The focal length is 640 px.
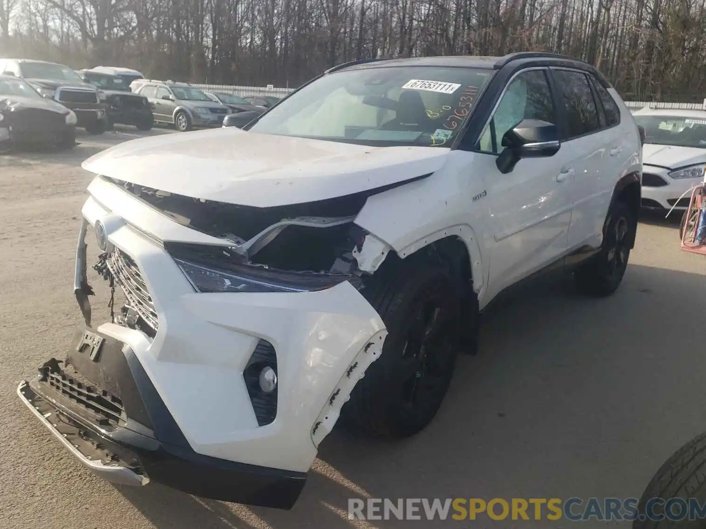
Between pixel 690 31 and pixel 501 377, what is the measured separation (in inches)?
1064

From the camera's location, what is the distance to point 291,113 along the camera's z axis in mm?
4091

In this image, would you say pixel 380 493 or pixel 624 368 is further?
pixel 624 368

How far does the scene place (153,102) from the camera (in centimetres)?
2149

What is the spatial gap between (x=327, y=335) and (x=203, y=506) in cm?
99

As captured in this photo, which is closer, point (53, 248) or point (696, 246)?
point (53, 248)

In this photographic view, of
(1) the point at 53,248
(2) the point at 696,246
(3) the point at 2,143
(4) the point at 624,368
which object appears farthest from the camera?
(3) the point at 2,143

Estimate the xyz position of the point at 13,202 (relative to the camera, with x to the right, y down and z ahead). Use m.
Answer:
(-4.44, -0.81, 8.35)

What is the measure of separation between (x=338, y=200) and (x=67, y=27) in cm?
5367

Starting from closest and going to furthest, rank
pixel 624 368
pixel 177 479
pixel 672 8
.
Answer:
pixel 177 479 → pixel 624 368 → pixel 672 8

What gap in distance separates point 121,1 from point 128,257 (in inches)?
1781

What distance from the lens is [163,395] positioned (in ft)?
6.99

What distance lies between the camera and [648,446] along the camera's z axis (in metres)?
3.18

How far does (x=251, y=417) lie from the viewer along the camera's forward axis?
2.14m

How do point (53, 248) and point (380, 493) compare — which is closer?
point (380, 493)

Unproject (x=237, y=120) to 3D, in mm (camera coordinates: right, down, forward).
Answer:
(-816, -1021, 4508)

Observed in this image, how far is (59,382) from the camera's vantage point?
273 cm

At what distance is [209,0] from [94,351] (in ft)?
142

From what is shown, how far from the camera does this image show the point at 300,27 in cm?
3859

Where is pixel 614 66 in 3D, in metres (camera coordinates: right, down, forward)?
(11.80, -8.95, 28.54)

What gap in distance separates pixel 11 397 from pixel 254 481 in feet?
6.19

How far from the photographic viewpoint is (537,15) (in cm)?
2946

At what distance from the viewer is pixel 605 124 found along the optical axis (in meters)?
5.02
